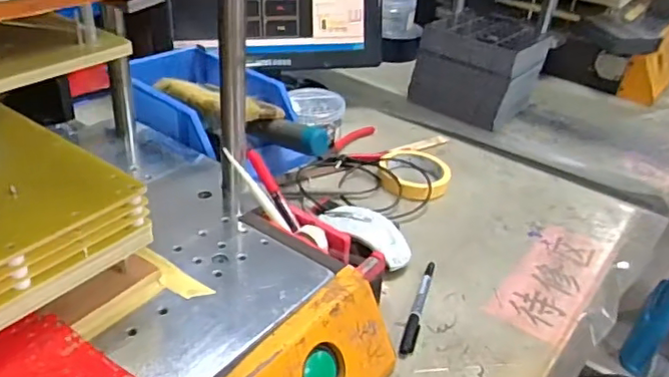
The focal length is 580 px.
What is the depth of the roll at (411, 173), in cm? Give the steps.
Edges: (379, 175), (451, 175)
Real size across the view ≈ 9.8 cm
Apparent size = 451 - 379 = 72 px
Distance from the camera = focal length · real size / apparent size = 580 · 9.8 / 72 = 78.9 cm
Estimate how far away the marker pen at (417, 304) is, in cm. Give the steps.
Edges: (431, 262), (403, 358)
Real size across the view ≈ 10.2 cm
Apparent size = √((431 - 403)² + (358 - 262)²) = 100 px
Distance from the camera = focal length · real size / apparent size = 580 · 10.2 / 100 = 59.2 cm
